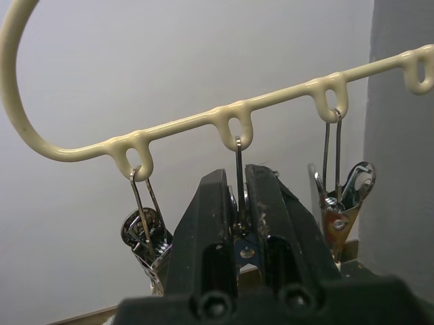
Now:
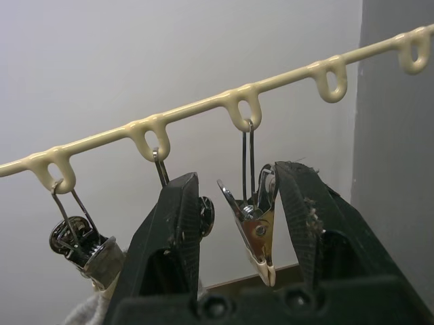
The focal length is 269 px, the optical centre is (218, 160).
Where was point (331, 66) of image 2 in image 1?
moved
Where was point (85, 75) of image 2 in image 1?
[96, 68]
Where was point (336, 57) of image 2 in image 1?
moved
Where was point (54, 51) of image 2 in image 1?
[64, 44]
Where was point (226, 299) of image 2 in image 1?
on the gripper
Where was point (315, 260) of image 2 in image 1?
on the gripper
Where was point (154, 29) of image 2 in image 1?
[165, 20]
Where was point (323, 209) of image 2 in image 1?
on the gripper
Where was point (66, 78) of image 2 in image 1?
[77, 71]
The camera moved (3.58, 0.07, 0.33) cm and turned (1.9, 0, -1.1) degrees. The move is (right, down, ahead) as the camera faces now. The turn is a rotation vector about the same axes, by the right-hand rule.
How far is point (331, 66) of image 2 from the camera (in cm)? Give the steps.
Same point in image 1: it moved, so can't triangulate
Depth ≈ 14.0 cm
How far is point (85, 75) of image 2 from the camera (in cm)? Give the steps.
Same point in image 1: (96, 68)
Lens distortion: small
With the camera's turn undone = (96, 68) rotated by (-1.9, 0, 1.1) degrees = (99, 76)
Parallax in x = 99 − 85 = 14 px
Pixels from centre = 99 − 218 = -119 px
Depth = (focal length × move right − pixels from centre × move ahead) ÷ parallax = (269 × 3.58 − (-119) × 0.33) ÷ 14 = (963.02 − (-39.27)) ÷ 14 = 1002.29 ÷ 14 = 71.6 cm
